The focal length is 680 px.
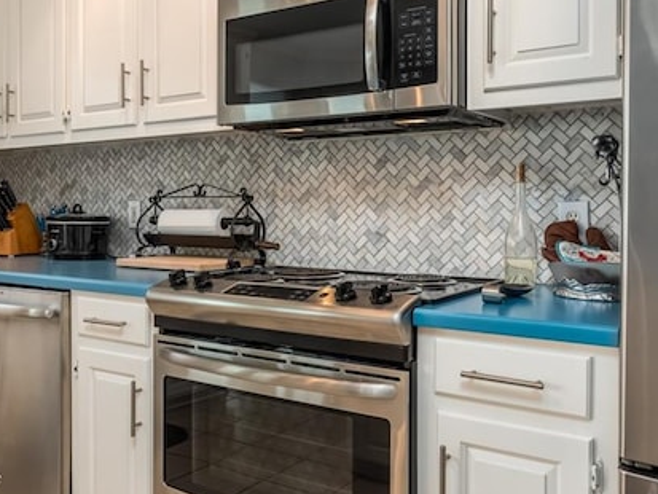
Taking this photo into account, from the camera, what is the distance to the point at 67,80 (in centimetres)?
267

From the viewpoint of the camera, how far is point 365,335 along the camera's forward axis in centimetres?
158

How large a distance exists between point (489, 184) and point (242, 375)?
3.09ft

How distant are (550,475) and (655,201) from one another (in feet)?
1.99

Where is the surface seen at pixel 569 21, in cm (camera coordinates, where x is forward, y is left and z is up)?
(170, -59, 55)

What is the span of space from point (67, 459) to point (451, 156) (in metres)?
1.57

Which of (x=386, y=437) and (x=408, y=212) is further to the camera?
(x=408, y=212)

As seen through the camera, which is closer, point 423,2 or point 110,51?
point 423,2

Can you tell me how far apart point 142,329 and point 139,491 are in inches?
19.2

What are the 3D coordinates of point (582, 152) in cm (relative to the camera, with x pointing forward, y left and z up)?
(197, -71, 27)

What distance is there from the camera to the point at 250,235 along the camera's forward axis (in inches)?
97.8

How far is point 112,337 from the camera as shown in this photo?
2.09m

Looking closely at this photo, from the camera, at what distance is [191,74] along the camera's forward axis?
2300 millimetres

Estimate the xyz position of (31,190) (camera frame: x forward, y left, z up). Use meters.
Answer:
(3.28, 1.47, 0.28)

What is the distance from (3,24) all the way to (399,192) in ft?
6.30

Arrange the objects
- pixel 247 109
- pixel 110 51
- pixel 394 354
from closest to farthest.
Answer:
pixel 394 354, pixel 247 109, pixel 110 51

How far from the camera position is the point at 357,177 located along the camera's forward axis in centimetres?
234

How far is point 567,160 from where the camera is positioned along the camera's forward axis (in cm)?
200

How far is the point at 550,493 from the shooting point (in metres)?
1.47

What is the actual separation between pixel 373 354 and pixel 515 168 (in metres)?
0.81

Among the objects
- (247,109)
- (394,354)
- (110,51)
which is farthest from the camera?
(110,51)

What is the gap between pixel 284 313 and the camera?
66.4 inches
